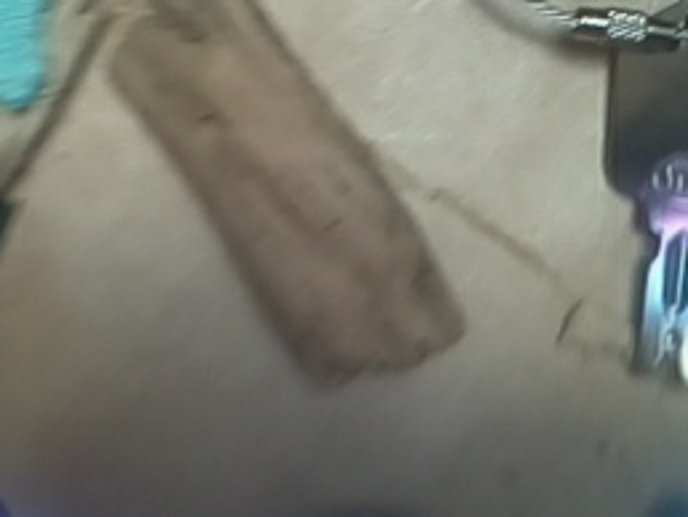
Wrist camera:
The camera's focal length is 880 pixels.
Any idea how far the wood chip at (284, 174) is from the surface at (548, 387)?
4.7 centimeters
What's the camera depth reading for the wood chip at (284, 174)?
11.3 centimeters
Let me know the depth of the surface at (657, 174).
12.0 centimeters
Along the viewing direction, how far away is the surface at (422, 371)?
12.1 centimeters
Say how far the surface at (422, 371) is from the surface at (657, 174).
4.2 centimeters
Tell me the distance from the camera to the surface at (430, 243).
12.0 centimeters
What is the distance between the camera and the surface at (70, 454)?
11.9 centimeters
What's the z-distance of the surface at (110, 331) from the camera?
11.9 centimeters
